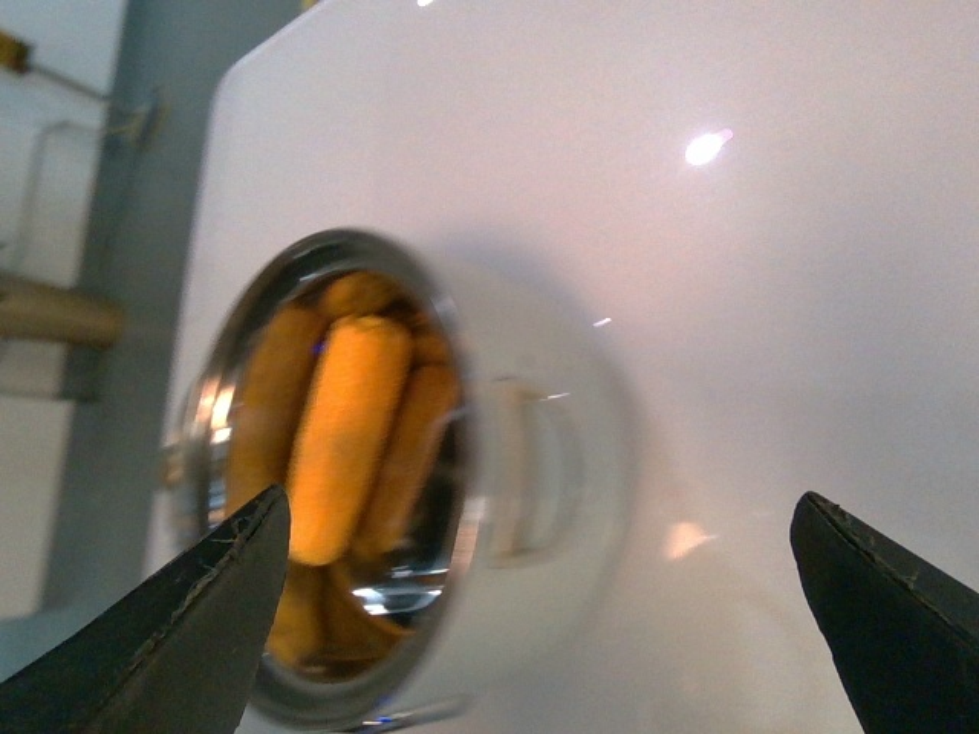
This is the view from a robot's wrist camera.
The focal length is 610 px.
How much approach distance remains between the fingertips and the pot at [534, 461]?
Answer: 12.2 centimetres
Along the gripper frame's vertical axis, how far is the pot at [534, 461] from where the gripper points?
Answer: down: 8.5 centimetres
